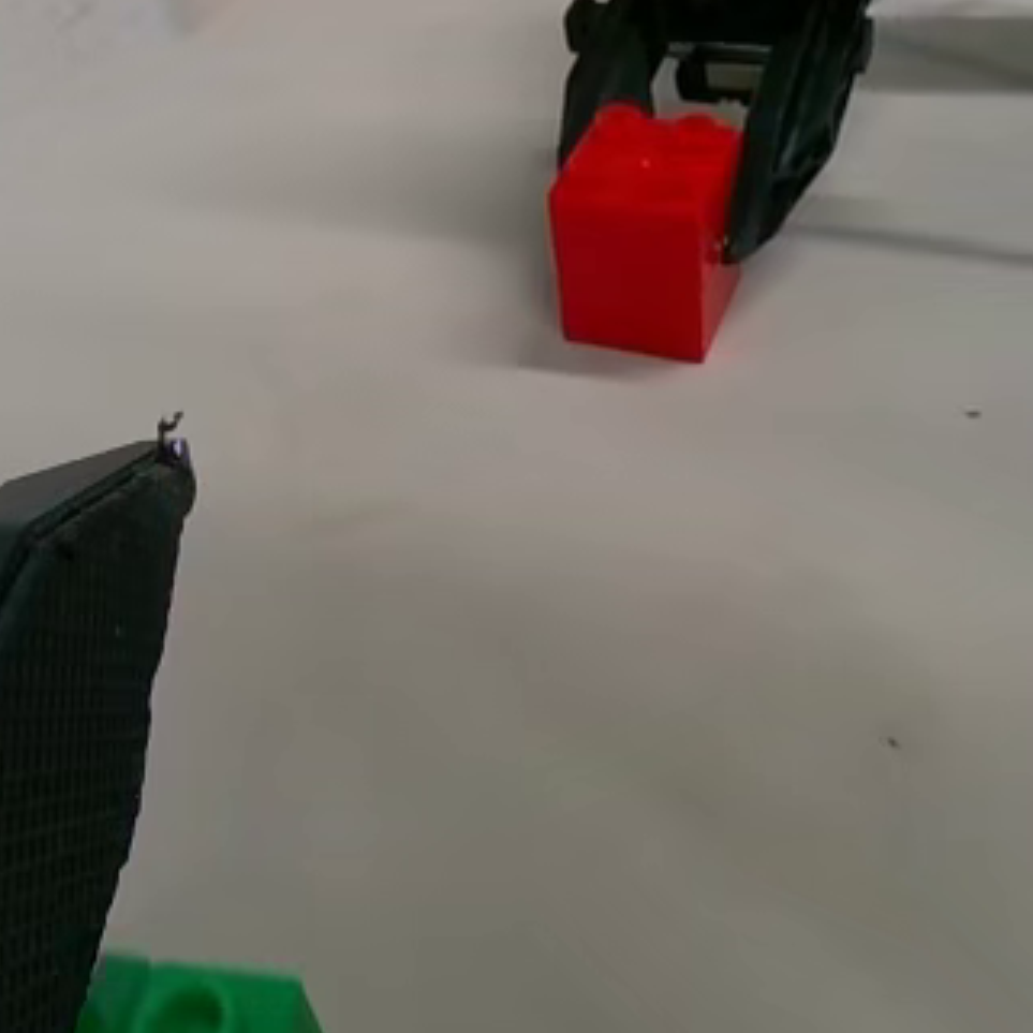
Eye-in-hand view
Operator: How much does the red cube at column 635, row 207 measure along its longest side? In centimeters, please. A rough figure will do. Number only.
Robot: 5
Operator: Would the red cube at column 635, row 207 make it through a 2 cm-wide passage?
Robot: no
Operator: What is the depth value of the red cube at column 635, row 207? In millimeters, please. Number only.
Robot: 238
